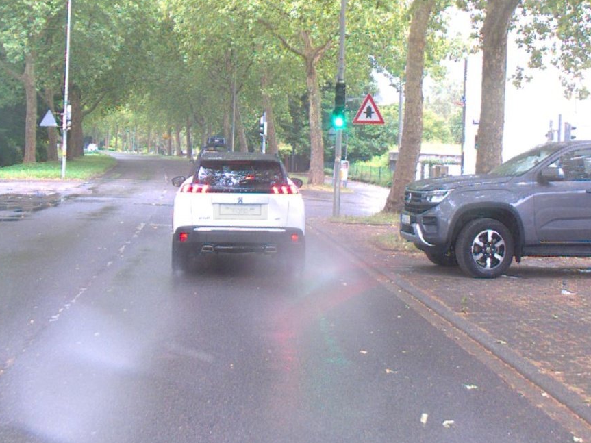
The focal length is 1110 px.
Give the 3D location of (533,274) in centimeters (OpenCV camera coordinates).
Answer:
(325, 68, 1522)

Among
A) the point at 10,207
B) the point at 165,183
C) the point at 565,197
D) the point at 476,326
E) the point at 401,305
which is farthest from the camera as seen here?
the point at 10,207

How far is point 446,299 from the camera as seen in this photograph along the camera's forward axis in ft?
40.4

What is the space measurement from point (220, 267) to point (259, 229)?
2.39 feet

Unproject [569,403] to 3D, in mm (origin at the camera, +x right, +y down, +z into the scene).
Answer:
(1758, 1109, 7227)

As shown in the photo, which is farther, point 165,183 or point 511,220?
point 511,220

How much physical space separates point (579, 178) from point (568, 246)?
887mm

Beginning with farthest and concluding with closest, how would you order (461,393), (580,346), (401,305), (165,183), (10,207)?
(10,207), (165,183), (401,305), (580,346), (461,393)

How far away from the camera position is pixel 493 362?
337 inches

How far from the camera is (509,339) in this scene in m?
9.40

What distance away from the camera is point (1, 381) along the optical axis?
7411mm

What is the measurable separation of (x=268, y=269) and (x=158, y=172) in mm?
1809

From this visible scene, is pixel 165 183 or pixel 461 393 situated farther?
pixel 165 183

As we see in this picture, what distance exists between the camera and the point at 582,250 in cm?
1507

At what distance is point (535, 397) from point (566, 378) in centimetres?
45

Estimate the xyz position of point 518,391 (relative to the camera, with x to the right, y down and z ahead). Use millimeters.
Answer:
(1511, 1101, 7634)

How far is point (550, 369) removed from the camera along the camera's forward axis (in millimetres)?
8230

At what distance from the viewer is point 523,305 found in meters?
12.0

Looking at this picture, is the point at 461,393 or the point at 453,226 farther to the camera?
the point at 453,226

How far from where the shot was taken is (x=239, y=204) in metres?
13.8

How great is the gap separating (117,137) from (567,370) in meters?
7.26

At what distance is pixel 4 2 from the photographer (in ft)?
181

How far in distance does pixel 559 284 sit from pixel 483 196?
57.2 inches
